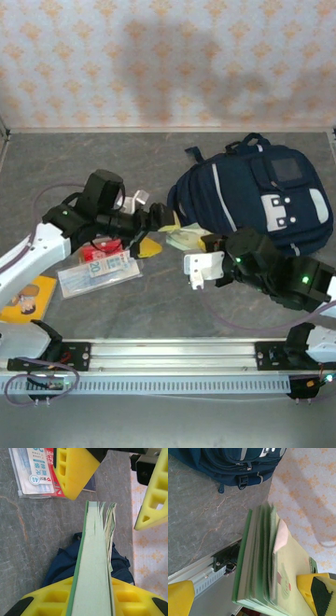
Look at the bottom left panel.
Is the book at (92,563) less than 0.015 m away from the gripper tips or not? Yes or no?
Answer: no
